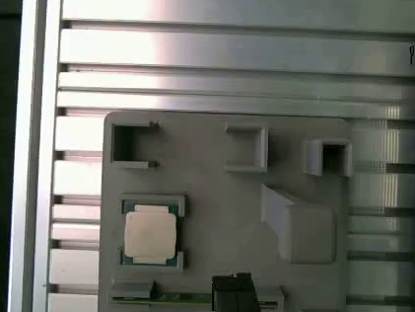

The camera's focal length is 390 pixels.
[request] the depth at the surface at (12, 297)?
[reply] Looks like 14.1 inches.
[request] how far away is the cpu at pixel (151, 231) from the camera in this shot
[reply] Close to 13.1 inches.
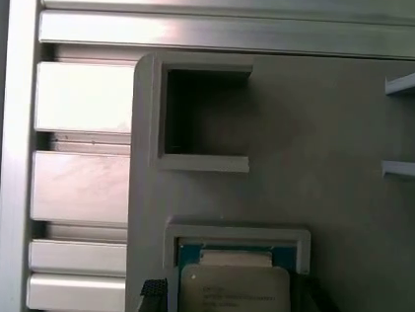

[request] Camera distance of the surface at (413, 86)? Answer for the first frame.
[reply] 13.8 inches, roughly.
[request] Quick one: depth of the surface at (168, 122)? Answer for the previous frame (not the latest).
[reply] Around 13.7 inches.
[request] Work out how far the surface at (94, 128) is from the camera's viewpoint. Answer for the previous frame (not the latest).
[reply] Maybe 14.0 inches.
